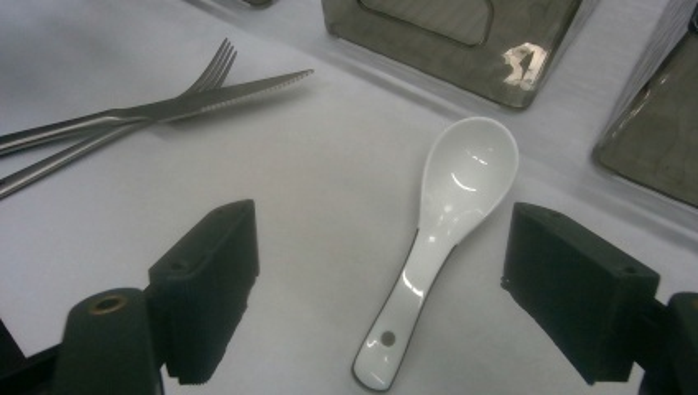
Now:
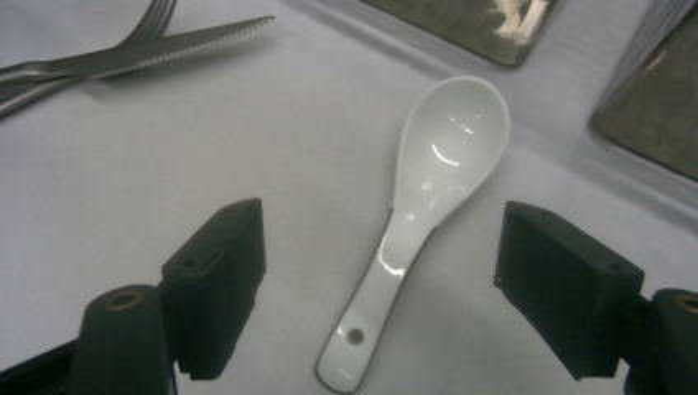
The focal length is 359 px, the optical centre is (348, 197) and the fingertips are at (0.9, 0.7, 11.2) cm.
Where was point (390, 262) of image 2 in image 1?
[417, 275]
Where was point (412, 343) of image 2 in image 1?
[437, 347]
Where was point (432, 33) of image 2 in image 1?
[448, 82]
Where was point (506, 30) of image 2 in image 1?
[512, 79]
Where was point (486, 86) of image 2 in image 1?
[497, 125]
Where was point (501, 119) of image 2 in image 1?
[511, 152]
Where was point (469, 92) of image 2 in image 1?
[483, 131]
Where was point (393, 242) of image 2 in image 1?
[419, 258]
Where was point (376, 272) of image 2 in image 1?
[404, 284]
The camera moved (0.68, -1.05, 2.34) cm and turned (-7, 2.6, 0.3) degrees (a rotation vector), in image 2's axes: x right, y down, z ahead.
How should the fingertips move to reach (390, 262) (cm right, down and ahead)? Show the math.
Same point in image 1: (417, 275)
Lens distortion: small
With the camera's turn undone = (417, 275) rotated by (7, -2.6, -0.3) degrees = (399, 229)
Parallax in y = 229 − 262 = -33 px
Pixels from centre = 229 − 197 = 32 px
Depth = (focal length × move down − pixels from centre × move ahead) ÷ parallax = (359 × (-1.05) − 32 × 2.34) ÷ (-33) = (-376.95 − 74.88) ÷ (-33) = -451.83 ÷ (-33) = 13.7 cm
Right of the camera = (x − centre x) × depth ÷ focal length = (390 − 348) × 13.7 ÷ 359 = 1.6 cm
Down from the camera = (y − centre y) × depth ÷ focal length = (262 − 197) × 13.7 ÷ 359 = 2.5 cm
Offset = (right, down, depth) − fingertips = (1.6, 2.5, 13.7) − (0.9, 0.7, 11.2) = (0.7, 1.8, 2.5) cm
Would closing now pinch that exact spot? no
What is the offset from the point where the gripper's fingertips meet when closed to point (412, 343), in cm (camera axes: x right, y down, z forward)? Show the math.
Same point in image 1: (437, 347)
Lens distortion: small
With the camera's turn undone = (437, 347) rotated by (7, -2.6, -0.3) degrees = (417, 296)
Parallax in y = 296 − 343 = -47 px
Pixels from centre = 296 − 197 = 99 px
Depth = (focal length × move down − pixels from centre × move ahead) ÷ parallax = (359 × (-1.05) − 99 × 2.34) ÷ (-47) = (-376.95 − 231.66) ÷ (-47) = -608.61 ÷ (-47) = 12.9 cm
Right of the camera = (x − centre x) × depth ÷ focal length = (412 − 348) × 12.9 ÷ 359 = 2.3 cm
Down from the camera = (y − centre y) × depth ÷ focal length = (343 − 197) × 12.9 ÷ 359 = 5.2 cm
Offset = (right, down, depth) − fingertips = (2.3, 5.2, 12.9) − (0.9, 0.7, 11.2) = (1.4, 4.5, 1.7) cm
Would closing now pinch that exact spot? no
